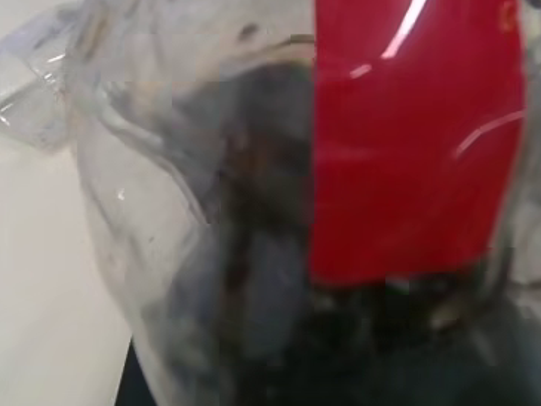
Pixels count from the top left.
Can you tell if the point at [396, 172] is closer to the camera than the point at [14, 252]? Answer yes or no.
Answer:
yes
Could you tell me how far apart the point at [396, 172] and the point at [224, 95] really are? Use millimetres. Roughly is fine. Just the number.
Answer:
54
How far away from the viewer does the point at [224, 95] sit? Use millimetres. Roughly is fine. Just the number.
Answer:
145
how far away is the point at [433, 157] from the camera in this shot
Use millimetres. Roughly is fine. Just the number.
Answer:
117
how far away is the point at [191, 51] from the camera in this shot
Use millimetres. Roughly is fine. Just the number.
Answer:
166
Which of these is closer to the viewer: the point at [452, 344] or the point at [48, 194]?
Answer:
point at [452, 344]
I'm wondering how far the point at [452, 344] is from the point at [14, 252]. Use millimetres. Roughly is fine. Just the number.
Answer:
248
